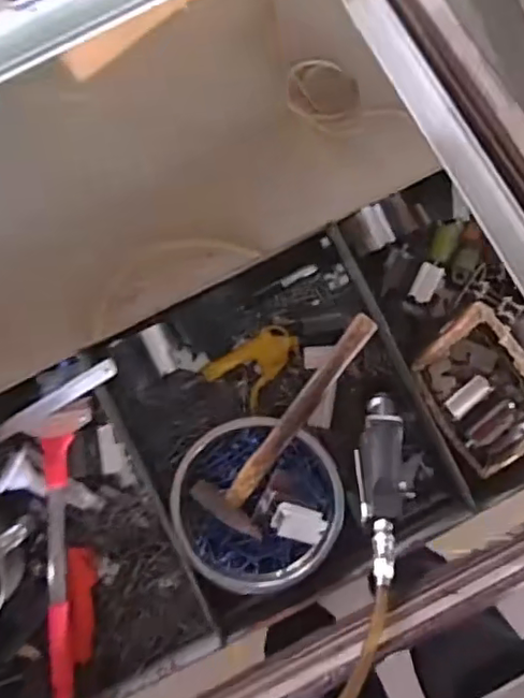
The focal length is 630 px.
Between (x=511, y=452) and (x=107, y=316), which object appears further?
(x=107, y=316)

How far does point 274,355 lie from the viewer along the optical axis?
81.2cm

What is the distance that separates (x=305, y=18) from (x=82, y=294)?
2.369 ft

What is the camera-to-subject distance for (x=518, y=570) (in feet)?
2.133

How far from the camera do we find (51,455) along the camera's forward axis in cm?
77.9

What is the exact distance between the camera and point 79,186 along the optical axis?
1256 mm

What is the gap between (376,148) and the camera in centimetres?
135.3

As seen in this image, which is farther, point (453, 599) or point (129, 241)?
point (129, 241)

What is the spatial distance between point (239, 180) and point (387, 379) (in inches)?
29.11

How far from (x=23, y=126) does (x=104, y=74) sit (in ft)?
0.632

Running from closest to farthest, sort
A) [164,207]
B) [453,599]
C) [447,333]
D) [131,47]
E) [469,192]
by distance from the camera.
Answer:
[469,192], [453,599], [447,333], [131,47], [164,207]

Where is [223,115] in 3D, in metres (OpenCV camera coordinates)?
(-0.080, -0.495, 1.330)

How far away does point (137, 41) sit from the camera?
1.232 metres

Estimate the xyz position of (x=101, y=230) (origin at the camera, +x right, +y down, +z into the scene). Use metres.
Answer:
(-0.331, -0.245, 1.302)

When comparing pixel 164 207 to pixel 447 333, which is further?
pixel 164 207

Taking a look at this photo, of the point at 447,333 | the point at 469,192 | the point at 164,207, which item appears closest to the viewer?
the point at 469,192

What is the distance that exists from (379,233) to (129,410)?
38.9 centimetres

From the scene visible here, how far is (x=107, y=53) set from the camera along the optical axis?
3.956ft

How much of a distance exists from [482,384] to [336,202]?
0.755m

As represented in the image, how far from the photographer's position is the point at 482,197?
548 mm

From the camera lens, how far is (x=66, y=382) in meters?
0.755

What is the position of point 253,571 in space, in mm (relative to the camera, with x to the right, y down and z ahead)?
(-10, 272, 770)

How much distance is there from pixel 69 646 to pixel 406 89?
75.1 cm
